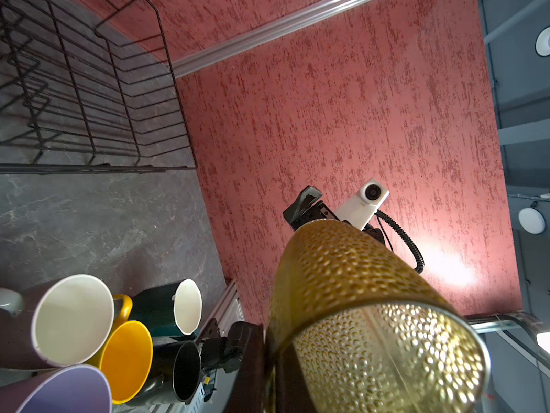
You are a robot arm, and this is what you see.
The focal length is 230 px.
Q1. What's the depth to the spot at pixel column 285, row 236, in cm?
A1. 84 centimeters or so.

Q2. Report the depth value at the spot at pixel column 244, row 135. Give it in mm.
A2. About 806 millimeters.

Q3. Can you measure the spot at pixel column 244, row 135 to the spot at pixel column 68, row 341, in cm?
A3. Roughly 68 centimeters.

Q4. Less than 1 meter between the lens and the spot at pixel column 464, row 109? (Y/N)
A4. Y

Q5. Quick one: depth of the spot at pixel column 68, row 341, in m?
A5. Roughly 0.24 meters.

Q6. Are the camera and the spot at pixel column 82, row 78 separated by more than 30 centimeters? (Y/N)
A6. Y

